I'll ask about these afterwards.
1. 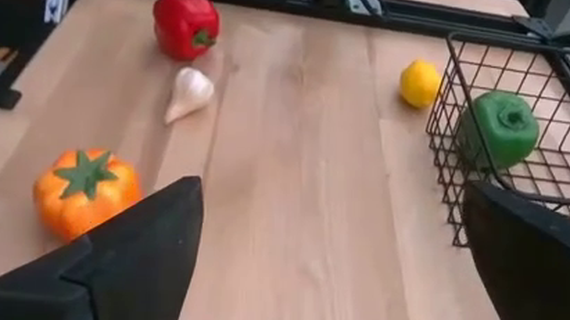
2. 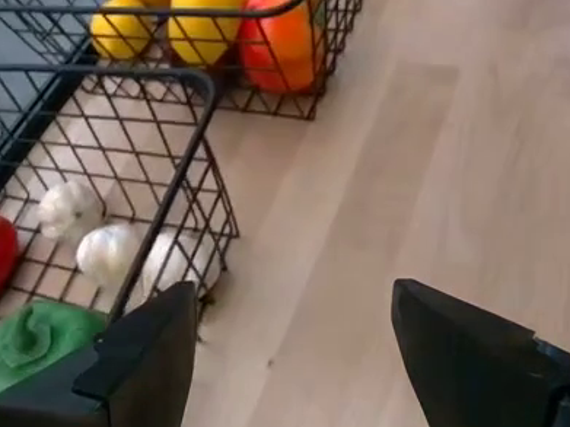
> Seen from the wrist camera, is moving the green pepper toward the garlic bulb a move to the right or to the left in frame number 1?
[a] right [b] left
[b]
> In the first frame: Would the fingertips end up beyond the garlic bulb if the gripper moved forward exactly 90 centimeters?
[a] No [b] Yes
[b]
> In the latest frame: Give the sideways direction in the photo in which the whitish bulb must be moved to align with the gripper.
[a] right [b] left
[a]
